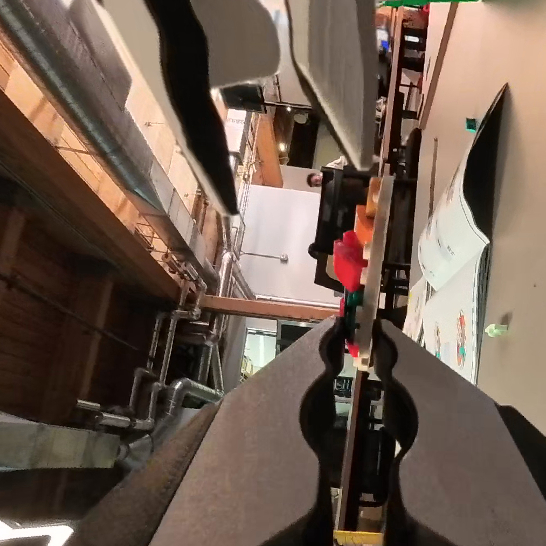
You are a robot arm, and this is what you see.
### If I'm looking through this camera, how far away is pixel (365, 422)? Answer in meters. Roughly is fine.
2.5

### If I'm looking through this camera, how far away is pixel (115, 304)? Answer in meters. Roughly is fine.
5.2

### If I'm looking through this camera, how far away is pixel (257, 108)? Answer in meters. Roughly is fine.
3.7

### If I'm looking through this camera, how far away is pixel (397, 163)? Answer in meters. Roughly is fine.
2.6

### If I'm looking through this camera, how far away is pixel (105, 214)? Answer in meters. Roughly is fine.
4.1

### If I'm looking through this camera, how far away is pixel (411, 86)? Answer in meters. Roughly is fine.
4.3

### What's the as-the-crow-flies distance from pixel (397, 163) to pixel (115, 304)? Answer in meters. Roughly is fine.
3.7

